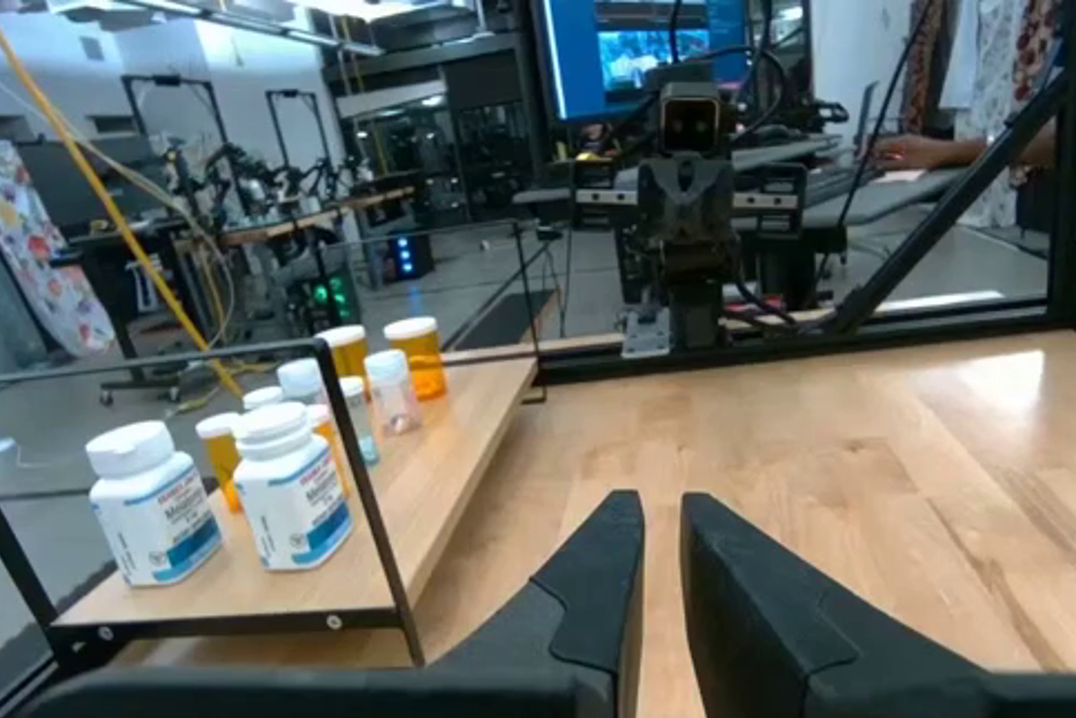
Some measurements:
[request] Taking max over x of the image's centre point and the bottle at (156, 521), which would be picked, the centre or the object?
[reply] The centre.
[request] Suppose a robot must pull the bottle at (156, 521), not push it, so it ends up further off-centre in the image. Which side of the bottle at (156, 521) should the gripper hold, right or left?
[reply] Left.
